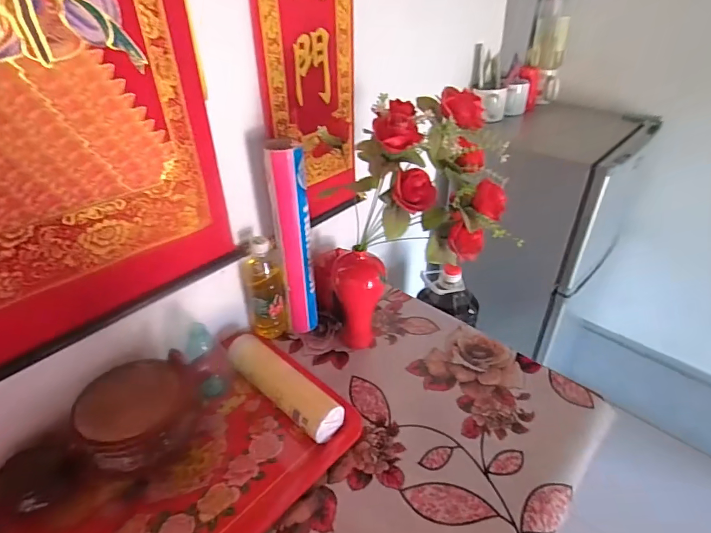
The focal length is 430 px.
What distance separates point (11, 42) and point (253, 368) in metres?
0.517

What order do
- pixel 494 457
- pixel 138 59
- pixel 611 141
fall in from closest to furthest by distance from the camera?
pixel 138 59, pixel 494 457, pixel 611 141

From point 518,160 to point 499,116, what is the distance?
0.328 m

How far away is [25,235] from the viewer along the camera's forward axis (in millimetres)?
501

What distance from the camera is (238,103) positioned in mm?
677

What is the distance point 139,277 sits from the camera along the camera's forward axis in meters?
0.801

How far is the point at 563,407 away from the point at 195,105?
2.384 feet

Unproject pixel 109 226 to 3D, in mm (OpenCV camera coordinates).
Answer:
(-326, -54, 564)

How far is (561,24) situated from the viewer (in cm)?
115.2

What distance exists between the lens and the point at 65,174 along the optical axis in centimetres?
51.0

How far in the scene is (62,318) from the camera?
0.730 m

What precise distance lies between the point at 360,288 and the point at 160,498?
42.0 centimetres

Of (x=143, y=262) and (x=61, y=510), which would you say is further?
(x=143, y=262)

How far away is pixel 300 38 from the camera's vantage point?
0.683 m

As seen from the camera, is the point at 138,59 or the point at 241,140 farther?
the point at 241,140

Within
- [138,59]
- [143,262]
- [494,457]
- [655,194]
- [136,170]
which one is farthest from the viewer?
[655,194]

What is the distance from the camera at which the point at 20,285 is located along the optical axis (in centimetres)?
51.8

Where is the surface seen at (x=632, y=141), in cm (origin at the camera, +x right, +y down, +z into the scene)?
(65.2, -29.4, 100.1)

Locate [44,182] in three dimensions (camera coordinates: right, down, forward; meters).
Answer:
(-0.364, -0.099, 0.498)

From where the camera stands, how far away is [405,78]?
3.544 feet

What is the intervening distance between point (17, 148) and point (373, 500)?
616 mm

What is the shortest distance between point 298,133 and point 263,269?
0.247 meters

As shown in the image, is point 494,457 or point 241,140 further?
point 241,140
